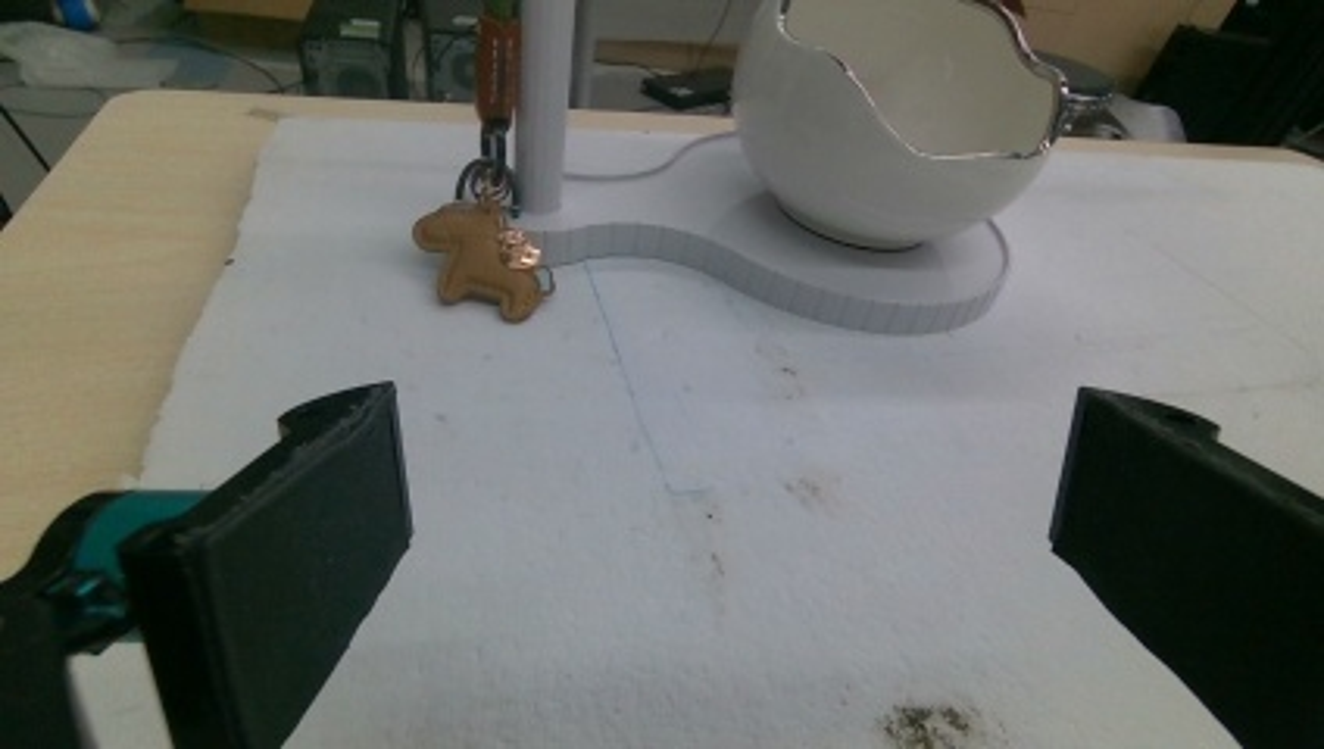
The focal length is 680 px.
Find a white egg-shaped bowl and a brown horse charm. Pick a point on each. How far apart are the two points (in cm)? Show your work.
White egg-shaped bowl: pixel (888, 141), depth ≈ 24.1 cm
Brown horse charm: pixel (485, 263), depth ≈ 25.1 cm
Offset across the image ≈ 15.2 cm
Depth offset = 25.1 - 24.1 = 1.0 cm
Total distance = √(offset across the image² + depth offset²) = √(15.2² + 1.0²) = 15.2 cm
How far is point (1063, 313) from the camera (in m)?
0.312
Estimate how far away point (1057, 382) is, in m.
0.270
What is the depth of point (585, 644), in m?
0.160
